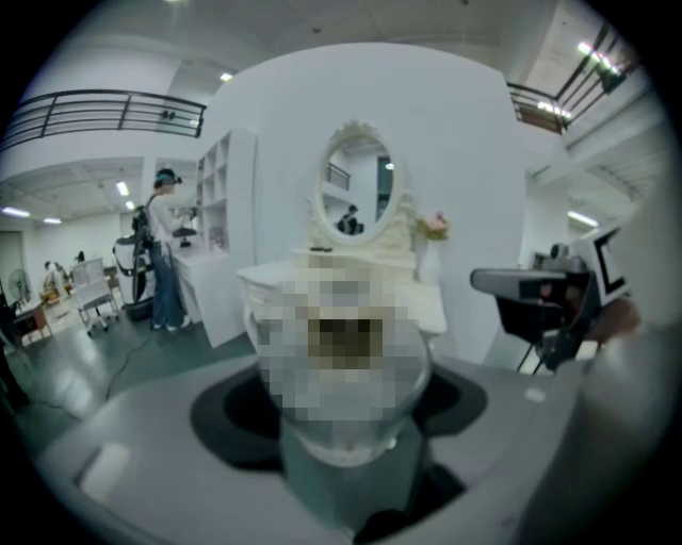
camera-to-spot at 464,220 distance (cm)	62.1
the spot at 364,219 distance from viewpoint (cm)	85.2
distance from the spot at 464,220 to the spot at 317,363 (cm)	84.9
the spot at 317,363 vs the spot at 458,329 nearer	spot at 317,363
